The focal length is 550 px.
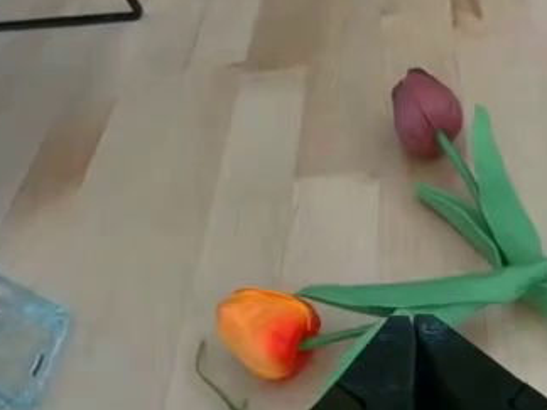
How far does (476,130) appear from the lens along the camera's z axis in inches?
9.93

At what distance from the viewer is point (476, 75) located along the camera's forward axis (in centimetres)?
31.4

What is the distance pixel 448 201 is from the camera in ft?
0.838

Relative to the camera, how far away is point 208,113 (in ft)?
1.205

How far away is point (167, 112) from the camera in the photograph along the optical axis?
382mm

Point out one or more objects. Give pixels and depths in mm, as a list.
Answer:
- dark red tulip [427, 108]: 263 mm
- orange tulip [269, 331]: 213 mm

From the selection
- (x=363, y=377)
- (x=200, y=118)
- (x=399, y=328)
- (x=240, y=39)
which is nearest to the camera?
(x=363, y=377)

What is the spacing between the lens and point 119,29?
475mm

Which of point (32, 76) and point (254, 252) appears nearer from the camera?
point (254, 252)

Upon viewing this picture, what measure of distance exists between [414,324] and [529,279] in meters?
0.129

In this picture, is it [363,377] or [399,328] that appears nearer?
[363,377]

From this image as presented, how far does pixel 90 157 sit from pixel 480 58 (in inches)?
10.02

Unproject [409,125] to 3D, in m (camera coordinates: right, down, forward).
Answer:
(0.068, -0.039, 0.269)

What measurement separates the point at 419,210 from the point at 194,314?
0.399ft

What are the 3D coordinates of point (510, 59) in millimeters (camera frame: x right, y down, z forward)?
(140, -86, 313)

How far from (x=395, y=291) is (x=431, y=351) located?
13.2 centimetres

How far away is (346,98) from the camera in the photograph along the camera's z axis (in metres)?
0.336

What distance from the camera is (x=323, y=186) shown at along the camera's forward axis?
0.296 metres
